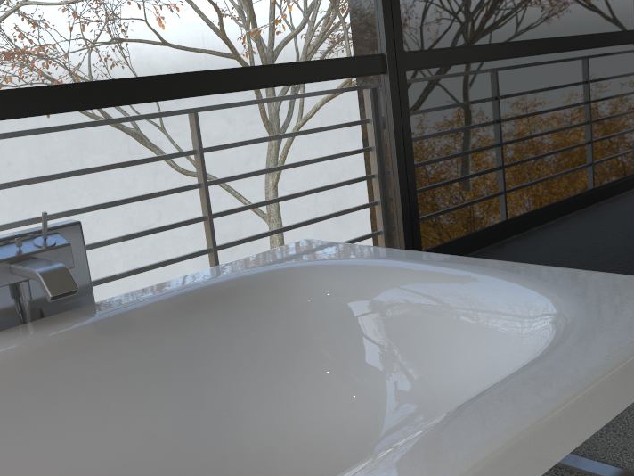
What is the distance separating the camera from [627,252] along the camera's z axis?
3029mm

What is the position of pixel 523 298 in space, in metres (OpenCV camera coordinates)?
(0.47, 0.14, 1.78)

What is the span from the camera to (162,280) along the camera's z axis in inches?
172

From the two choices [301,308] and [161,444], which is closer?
[161,444]

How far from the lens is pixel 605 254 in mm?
3100

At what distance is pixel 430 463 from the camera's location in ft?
3.48

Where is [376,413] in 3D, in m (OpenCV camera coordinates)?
(0.15, 0.45, 2.05)

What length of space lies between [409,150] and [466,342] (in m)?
1.94

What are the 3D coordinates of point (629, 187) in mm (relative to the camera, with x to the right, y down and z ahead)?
(1189, -191, 2959)

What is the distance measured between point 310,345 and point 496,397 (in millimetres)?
975

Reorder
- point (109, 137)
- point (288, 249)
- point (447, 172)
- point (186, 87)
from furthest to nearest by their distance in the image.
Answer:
point (109, 137), point (447, 172), point (186, 87), point (288, 249)

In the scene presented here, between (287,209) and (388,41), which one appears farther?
(287,209)

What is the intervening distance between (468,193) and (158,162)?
182 centimetres

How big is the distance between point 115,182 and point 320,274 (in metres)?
2.39

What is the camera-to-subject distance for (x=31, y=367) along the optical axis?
1802mm

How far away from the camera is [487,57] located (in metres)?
3.29

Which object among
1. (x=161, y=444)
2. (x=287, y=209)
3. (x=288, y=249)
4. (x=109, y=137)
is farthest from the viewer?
(x=287, y=209)

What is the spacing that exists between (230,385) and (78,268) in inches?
19.9

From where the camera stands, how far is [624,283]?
5.66 feet

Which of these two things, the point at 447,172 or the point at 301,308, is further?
the point at 447,172

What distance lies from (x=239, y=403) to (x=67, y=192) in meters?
2.41

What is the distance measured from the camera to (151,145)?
57.3 feet

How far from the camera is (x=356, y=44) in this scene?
7.70 meters
